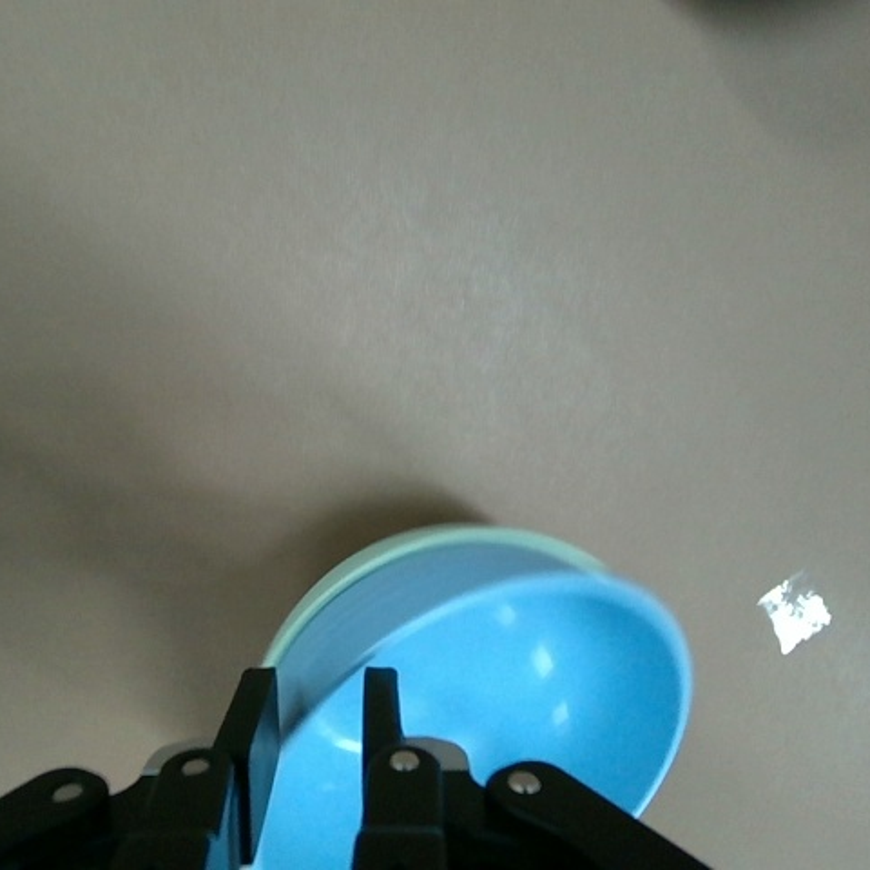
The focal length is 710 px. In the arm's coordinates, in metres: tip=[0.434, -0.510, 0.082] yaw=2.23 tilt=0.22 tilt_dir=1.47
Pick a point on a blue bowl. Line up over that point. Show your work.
Blue bowl: pixel (531, 657)
Going straight down, the gripper lands at: (319, 691)
Offset right in the image ≈ 0.079 m
Offset up in the image ≈ -0.033 m, ignoring height (the point only appears above the landing spot because of the viewpoint)
Image right, in the arm's axes = (cos(yaw), sin(yaw)) = (cos(2.23), sin(2.23)) = (-0.612, 0.790)
Image up, in the arm's axes = (-sin(yaw), cos(yaw)) = (-0.790, -0.612)
Move = offset right × image right + offset up × image up = 0.079 × (-0.612, 0.790) + (-0.033) × (-0.790, -0.612) = (-0.022, 0.083) m
Goal = tip + move = (0.434, -0.510) + (-0.022, 0.083) = (0.412, -0.427) m
Distance to move = √((-0.022)² + 0.083²) = 0.086 m
Already lined up (within 0.02 m)? 0.086 ≥ 0.02, so no
